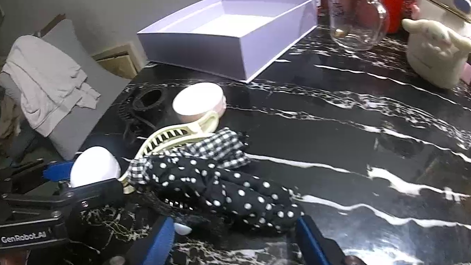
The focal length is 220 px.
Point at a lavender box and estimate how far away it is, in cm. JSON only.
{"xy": [252, 0], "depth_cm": 34.2}
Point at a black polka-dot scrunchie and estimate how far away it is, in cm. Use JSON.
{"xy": [258, 202], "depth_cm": 11.7}
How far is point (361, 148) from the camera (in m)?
0.162
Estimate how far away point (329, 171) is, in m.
0.156
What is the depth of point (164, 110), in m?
0.214
